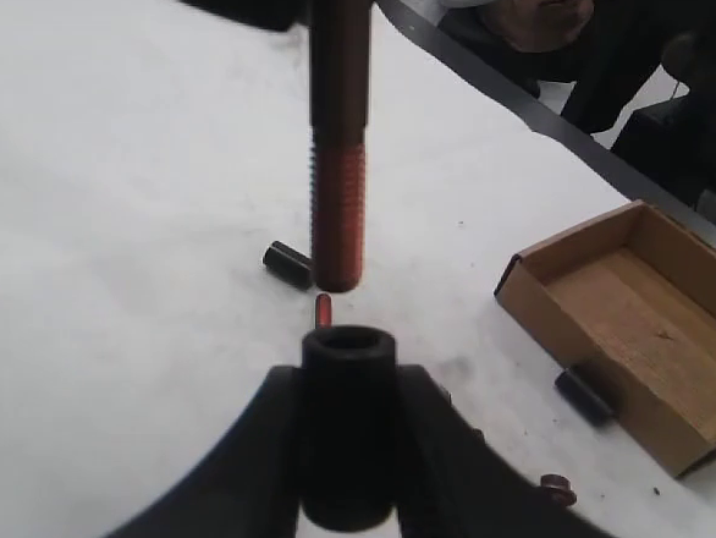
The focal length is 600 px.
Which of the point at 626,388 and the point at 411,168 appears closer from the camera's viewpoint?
the point at 626,388

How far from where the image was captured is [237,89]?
52.6 centimetres

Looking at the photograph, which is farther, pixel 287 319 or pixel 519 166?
pixel 519 166

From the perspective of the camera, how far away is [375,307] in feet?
1.256

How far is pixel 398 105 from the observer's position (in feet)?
1.873

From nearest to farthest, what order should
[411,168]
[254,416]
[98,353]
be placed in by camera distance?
[254,416], [98,353], [411,168]

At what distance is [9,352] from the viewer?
306 millimetres

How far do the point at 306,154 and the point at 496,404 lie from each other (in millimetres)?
246

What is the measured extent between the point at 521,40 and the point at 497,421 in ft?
4.428

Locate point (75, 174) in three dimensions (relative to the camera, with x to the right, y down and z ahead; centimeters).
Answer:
(-19.3, -6.5, 40.6)

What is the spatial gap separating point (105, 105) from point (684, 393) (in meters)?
0.462

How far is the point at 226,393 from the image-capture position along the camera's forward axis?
0.317m

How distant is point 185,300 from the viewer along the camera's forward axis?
353mm

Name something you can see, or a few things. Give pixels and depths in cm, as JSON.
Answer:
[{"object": "sleeve", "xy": [346, 431], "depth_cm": 11.2}]

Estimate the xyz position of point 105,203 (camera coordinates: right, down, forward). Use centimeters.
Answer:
(-16.7, -4.3, 39.4)

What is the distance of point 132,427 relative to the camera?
0.294m

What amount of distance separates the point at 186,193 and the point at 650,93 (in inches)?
79.56

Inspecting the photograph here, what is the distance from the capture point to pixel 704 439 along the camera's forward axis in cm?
32.4
